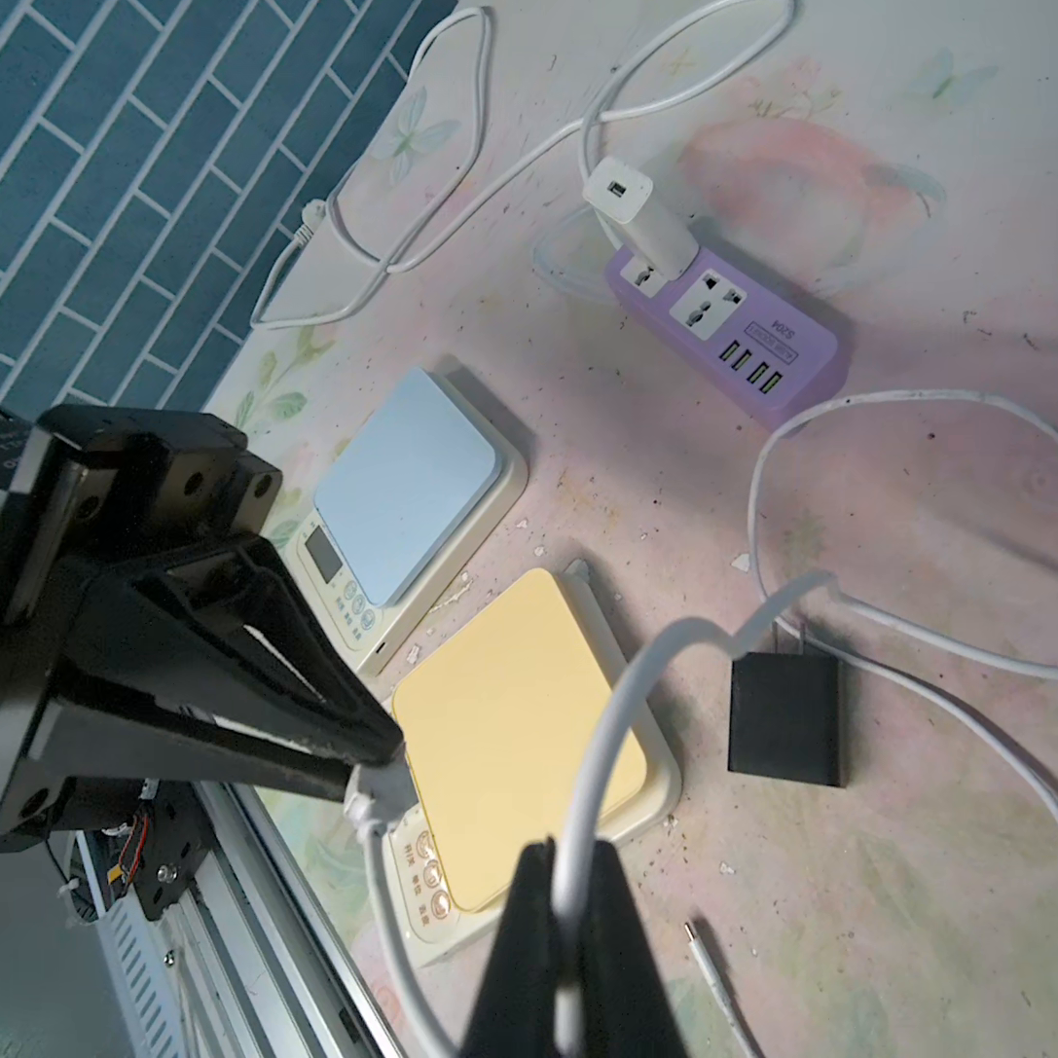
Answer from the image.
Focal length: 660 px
What's the grasp width for the black square charger block at (786, 686)?
a: 0.8 inches
b: 0.4 inches
c: 1.8 inches
d: 4.0 inches
c: 1.8 inches
What's the purple power strip at (767, 354)'s width?
a: 2.2 inches
b: 4.4 inches
c: 1.1 inches
a: 2.2 inches
Checking: how far is the white adapter at (617, 188) from my camera right now?
a: 141.8 inches
b: 30.5 inches
c: 65.8 inches
d: 14.2 inches
d: 14.2 inches
How far from the camera would you say the black square charger block at (786, 686) is?
a: 5.3 inches
b: 2.5 inches
c: 11.5 inches
c: 11.5 inches
